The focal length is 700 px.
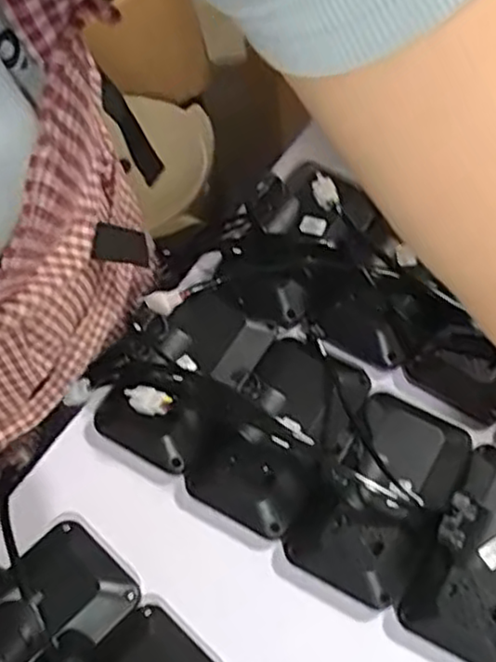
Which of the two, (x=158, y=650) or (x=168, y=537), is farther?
(x=168, y=537)

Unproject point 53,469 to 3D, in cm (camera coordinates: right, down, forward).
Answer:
(-15.8, 11.4, 56.4)

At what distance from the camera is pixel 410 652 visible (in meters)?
0.473

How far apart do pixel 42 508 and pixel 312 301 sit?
28.2 centimetres

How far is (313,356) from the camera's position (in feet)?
1.872

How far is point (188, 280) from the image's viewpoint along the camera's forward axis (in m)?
0.660

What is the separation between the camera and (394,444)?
1.749ft

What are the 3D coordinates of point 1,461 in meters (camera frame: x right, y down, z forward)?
(-0.218, 0.118, 0.617)

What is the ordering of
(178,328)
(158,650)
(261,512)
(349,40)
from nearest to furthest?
(349,40)
(158,650)
(261,512)
(178,328)

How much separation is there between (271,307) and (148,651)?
0.981ft

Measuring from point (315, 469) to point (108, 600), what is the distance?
0.594 feet

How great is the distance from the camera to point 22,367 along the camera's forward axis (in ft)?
1.538

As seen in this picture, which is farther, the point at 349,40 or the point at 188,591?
the point at 188,591

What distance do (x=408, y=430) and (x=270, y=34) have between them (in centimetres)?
39.9

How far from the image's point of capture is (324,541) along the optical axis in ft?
1.619

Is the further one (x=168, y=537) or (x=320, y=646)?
(x=168, y=537)

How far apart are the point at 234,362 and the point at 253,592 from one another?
0.192 metres

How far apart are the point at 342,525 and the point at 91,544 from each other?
0.627 ft

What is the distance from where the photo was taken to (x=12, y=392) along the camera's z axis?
0.481m

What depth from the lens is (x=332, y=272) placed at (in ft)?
1.995

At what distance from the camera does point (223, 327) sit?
60.6cm

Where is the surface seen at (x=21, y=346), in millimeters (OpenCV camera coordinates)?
(-146, 12, 461)

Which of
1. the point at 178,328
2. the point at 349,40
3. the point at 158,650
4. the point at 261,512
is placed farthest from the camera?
the point at 178,328
